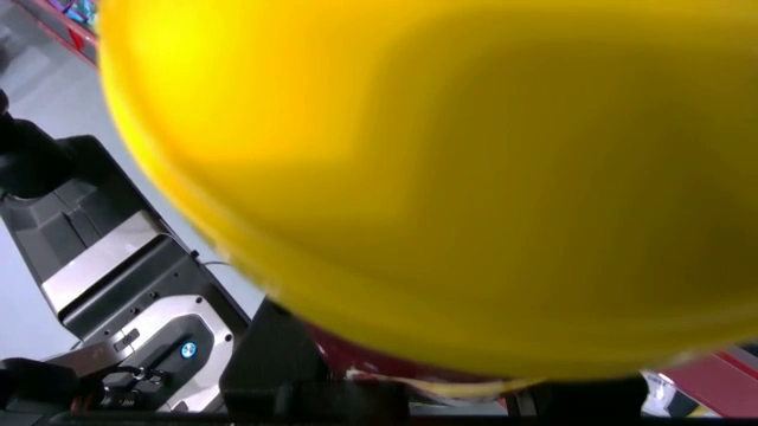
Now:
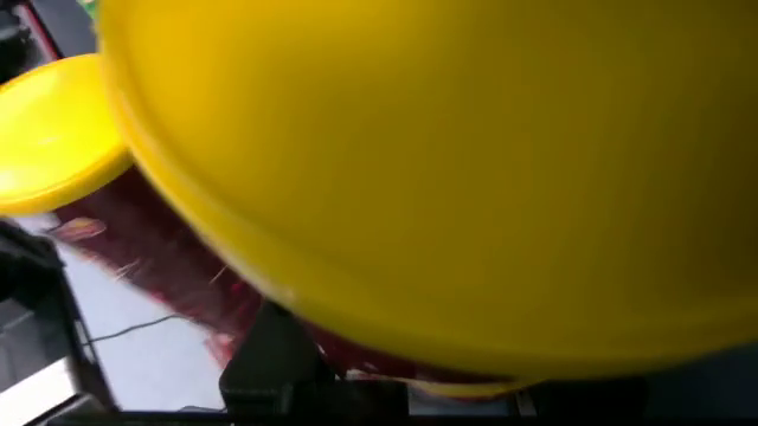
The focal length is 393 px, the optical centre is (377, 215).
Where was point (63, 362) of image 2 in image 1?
[140, 217]
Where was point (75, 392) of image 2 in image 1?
[158, 234]
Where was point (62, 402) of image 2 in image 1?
[150, 242]
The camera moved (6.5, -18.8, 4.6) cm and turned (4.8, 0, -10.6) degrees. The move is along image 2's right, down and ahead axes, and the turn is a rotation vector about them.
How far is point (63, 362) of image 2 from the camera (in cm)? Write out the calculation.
Match in image 1: (140, 217)
Lens distortion: small
Without the rotation = (140, 217) rotated by (-4.8, 0, 10.6) degrees = (141, 206)
Disparity in y = 206 − 362 = -156 px
Pixels from centre = 206 − 215 = -9 px
Depth = (focal length × move down − pixels from centre × move ahead) / disparity = (393 × (-18.8) − (-9) × 4.6) / (-156) = (-7388.4 − (-41.4)) / (-156) = -7347 / (-156) = 47.1 cm
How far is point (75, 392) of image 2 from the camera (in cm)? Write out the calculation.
Match in image 1: (158, 234)
Lens distortion: small
Without the rotation = (158, 234) rotated by (-4.8, 0, 10.6) degrees = (154, 226)
Disparity in y = 226 − 392 = -166 px
Pixels from centre = 226 − 215 = 11 px
Depth = (focal length × move down − pixels from centre × move ahead) / disparity = (393 × (-18.8) − 11 × 4.6) / (-166) = (-7388.4 − 50.6) / (-166) = -7439 / (-166) = 44.8 cm
